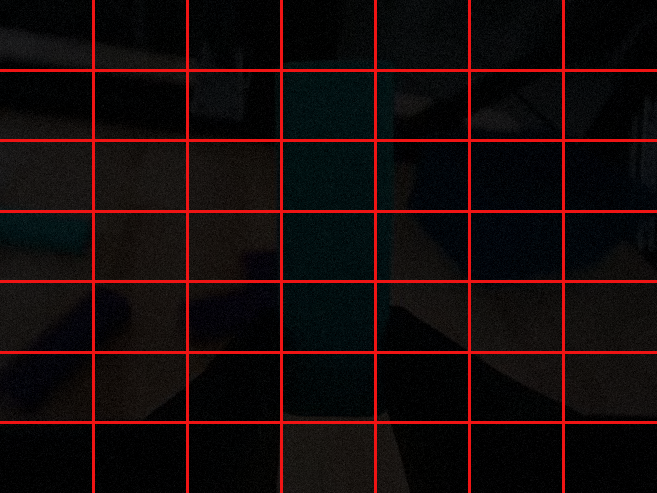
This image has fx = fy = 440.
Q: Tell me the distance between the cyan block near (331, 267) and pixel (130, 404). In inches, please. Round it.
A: 7
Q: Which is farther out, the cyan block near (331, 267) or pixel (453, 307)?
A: pixel (453, 307)
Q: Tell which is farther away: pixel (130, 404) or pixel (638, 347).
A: pixel (638, 347)
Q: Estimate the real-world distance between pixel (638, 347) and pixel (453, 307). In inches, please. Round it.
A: 6
